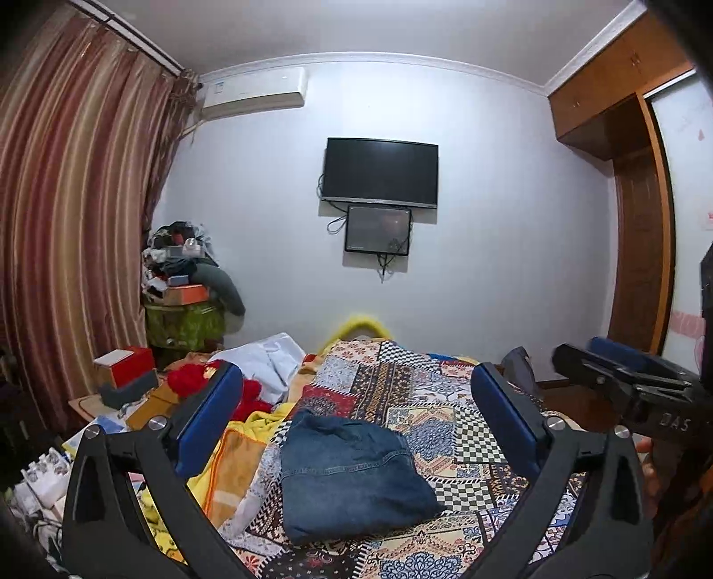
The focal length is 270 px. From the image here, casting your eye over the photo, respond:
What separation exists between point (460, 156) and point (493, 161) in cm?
25.9

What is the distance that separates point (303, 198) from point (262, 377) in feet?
4.05

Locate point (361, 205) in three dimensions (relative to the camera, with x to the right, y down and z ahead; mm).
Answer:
(21, -512, 1669)

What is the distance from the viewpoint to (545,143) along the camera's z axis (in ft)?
5.15

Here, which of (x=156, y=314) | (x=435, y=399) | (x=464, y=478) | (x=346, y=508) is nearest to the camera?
(x=346, y=508)

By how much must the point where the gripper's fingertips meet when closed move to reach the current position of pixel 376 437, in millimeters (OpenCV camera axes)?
(35, 247, 328)

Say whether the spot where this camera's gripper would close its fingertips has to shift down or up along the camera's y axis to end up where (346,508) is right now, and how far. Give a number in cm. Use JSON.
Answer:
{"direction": "down", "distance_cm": 29.4}

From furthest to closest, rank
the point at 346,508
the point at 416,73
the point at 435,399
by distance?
the point at 416,73
the point at 435,399
the point at 346,508

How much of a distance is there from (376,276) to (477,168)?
3.407 feet

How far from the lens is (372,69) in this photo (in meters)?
1.58

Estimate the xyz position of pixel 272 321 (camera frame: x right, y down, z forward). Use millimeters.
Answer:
(-599, 245, 1846)

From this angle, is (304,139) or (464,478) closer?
(464,478)

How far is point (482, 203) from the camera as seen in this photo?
5.465 feet

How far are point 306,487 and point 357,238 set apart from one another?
146.7cm

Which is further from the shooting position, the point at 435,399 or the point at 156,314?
the point at 156,314

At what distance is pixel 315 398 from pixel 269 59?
2388mm

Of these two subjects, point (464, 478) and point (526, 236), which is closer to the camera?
point (464, 478)

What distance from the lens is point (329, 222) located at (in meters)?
1.75

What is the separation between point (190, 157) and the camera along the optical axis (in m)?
1.74

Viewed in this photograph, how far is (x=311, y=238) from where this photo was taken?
176.6 centimetres

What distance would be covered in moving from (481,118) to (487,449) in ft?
6.69

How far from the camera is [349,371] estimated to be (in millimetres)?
883

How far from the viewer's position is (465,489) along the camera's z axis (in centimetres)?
37.9

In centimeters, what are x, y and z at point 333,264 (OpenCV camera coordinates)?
(-15.4, -14.6, 177.7)

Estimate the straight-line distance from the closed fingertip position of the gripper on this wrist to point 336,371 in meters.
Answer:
0.79

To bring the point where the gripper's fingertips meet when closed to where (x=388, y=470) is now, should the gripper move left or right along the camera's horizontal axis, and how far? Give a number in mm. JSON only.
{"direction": "right", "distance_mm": 51}

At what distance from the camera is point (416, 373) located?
898 mm
